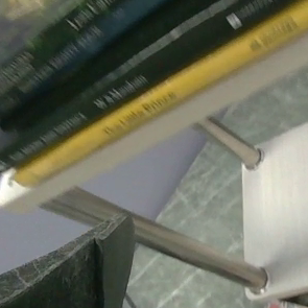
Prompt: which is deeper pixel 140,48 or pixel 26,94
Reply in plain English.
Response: Of pixel 140,48 and pixel 26,94, the more remote from the camera is pixel 26,94.

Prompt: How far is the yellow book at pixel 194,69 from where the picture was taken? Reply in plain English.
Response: The estimated depth of the yellow book at pixel 194,69 from the camera is 19.6 centimeters.

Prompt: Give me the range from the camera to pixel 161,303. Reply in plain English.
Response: Looking through the camera, pixel 161,303 is about 67.8 centimeters away.

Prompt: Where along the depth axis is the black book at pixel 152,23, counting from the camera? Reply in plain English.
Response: The black book at pixel 152,23 sits 19.1 centimeters from the camera.

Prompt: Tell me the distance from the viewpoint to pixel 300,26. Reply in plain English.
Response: The estimated depth of pixel 300,26 from the camera is 16.8 centimeters.

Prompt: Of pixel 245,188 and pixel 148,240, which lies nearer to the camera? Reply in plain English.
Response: Looking at pixel 245,188 and pixel 148,240, what sits nearer the lens is pixel 148,240.

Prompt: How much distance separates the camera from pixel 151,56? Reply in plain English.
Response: Pixel 151,56 lies at roughly 19.4 centimeters from the camera.

